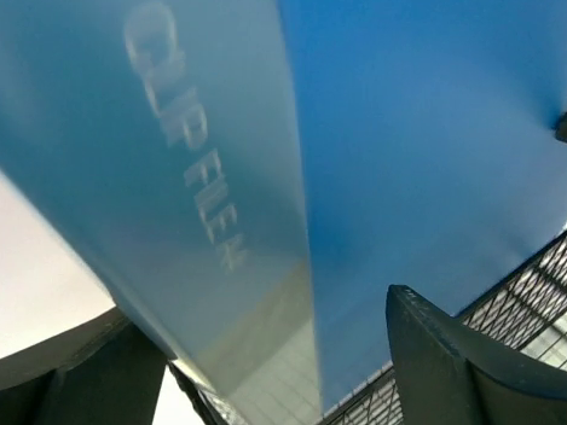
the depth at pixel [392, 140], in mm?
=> That's 116 millimetres.
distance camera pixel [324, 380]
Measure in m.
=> Somewhere near 0.174 metres.
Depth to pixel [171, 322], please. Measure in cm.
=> About 10.3 centimetres.
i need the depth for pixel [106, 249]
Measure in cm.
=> 8.3 centimetres from the camera.
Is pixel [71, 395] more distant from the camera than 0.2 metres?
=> No.
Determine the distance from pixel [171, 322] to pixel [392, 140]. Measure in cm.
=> Close to 6.7 centimetres.
